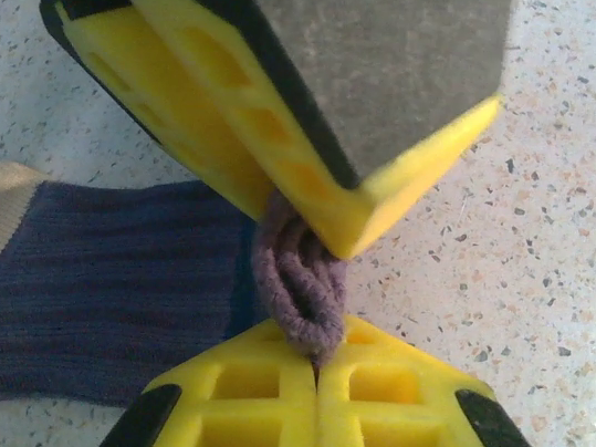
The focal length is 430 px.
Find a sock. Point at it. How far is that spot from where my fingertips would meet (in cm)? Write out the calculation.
Where the fingertips would meet: pixel (316, 342), depth ≈ 9.3 cm
Sock: pixel (101, 294), depth ≈ 15.7 cm
Forward = object depth - fingertip depth = 15.7 - 9.3 = 6.4 cm
Right of the fingertips ≈ -7.8 cm
Down from the fingertips ≈ 0.6 cm
Distance = sqrt(forward^2 + right^2 + down^2) = sqrt(6.4^2 + (-7.8)^2 + 0.6^2) = 10.1 cm
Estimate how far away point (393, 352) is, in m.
0.073
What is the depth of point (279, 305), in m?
0.073
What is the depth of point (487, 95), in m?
0.062
